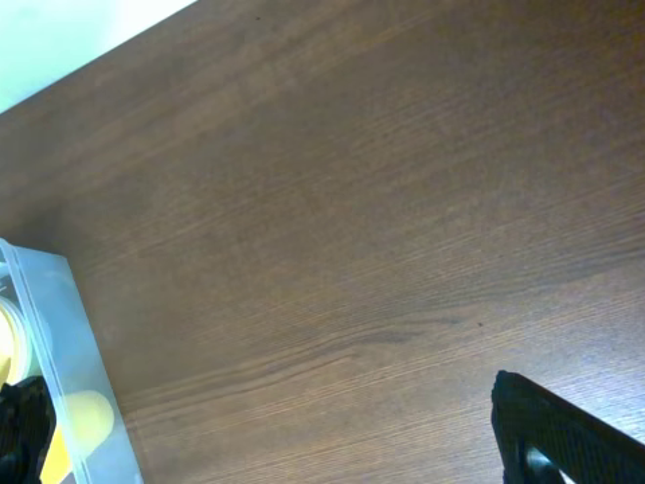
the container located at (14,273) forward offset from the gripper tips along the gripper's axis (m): 0.284
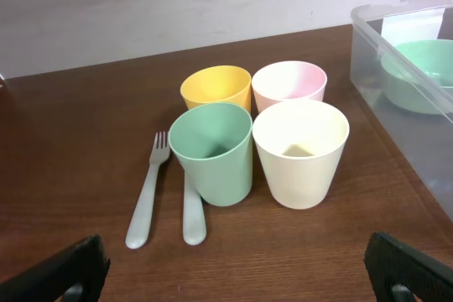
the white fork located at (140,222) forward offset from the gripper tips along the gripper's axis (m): 0.142
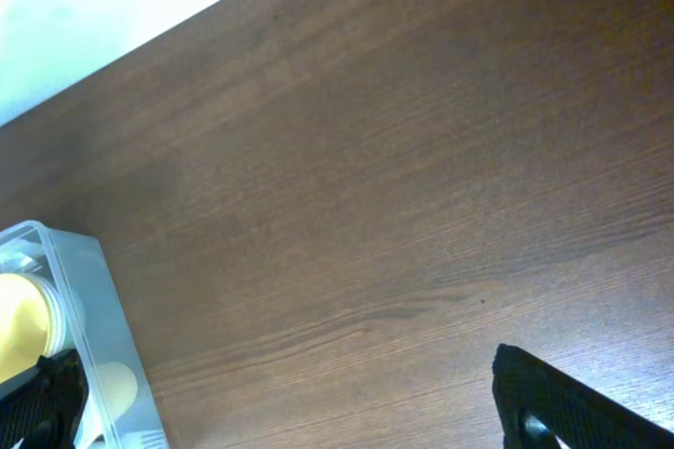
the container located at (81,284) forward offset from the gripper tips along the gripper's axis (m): 0.290
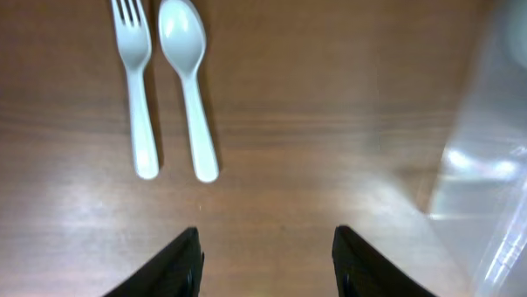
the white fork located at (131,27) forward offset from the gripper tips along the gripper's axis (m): 0.156
